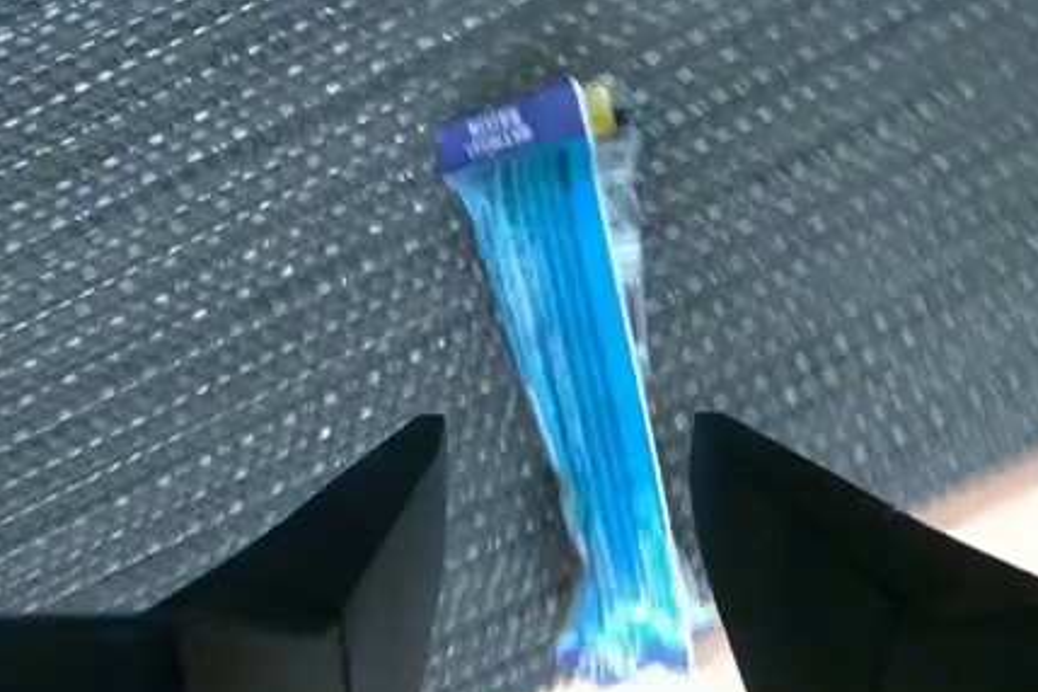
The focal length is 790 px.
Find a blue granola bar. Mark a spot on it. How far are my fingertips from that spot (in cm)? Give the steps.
Where the fingertips would meet: pixel (570, 446), depth ≈ 10.9 cm
Blue granola bar: pixel (569, 378), depth ≈ 16.2 cm
Forward = object depth - fingertip depth = 16.2 - 10.9 = 5.3 cm
Right of the fingertips ≈ 0.5 cm
Down from the fingertips ≈ -0.5 cm
Distance = √(forward² + right² + down²) = √(5.3² + 0.5² + (-0.5)²) = 5.3 cm
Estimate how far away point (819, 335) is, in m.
0.191
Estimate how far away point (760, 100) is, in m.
0.177
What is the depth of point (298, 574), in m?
0.063
